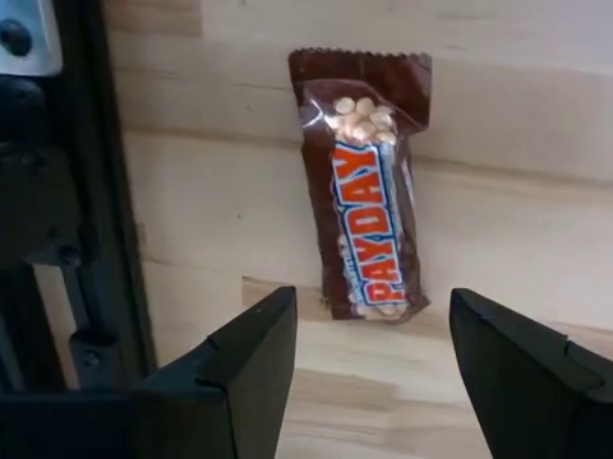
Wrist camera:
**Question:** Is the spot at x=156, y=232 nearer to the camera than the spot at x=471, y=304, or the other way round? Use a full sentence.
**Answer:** Of the spot at x=471, y=304 and the spot at x=156, y=232, the camera is closer to the spot at x=471, y=304.

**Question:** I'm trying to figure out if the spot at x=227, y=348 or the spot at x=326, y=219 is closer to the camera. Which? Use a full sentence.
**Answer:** Of the spot at x=227, y=348 and the spot at x=326, y=219, the shallower in depth is the spot at x=227, y=348.

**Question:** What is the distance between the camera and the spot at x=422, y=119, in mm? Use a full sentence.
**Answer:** From the viewpoint of this photo, the spot at x=422, y=119 is 119 millimeters away.

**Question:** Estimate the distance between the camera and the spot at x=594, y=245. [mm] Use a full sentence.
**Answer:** By my estimate, the spot at x=594, y=245 is 137 millimeters from the camera.

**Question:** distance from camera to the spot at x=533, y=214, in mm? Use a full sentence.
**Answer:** Looking through the camera, the spot at x=533, y=214 is about 137 millimeters away.

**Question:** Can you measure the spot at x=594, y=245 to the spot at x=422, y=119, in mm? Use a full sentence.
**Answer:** The spot at x=422, y=119 lies at a distance from the spot at x=594, y=245 of about 79 millimeters.

